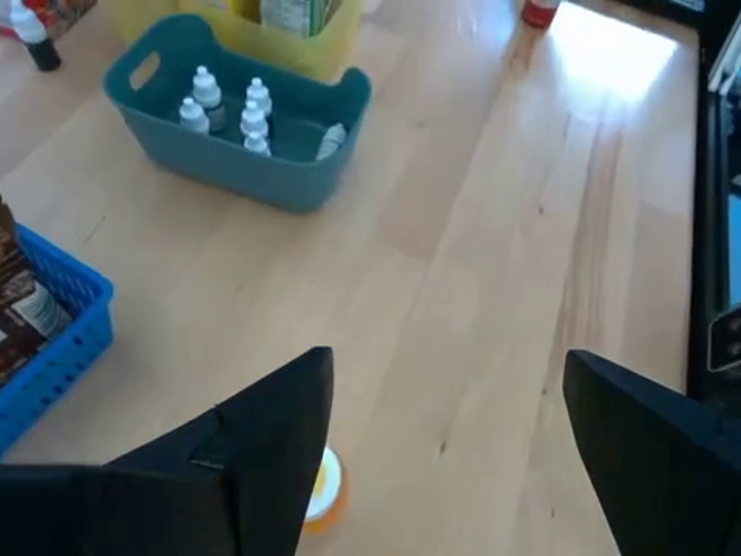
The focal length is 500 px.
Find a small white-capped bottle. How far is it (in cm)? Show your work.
Position in the image: (206, 85)
Endpoints: (196, 71), (224, 129)
Apparent size = sqrt((224 - 196)^2 + (129 - 71)^2) = 64 px
True size: about 4.4 cm
Distance from the camera = focal length * true size / apparent size = 500 * 4.4 / 64 = 34.4 cm
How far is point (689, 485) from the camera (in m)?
0.07
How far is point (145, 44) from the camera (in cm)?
33.1
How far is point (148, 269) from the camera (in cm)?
31.0
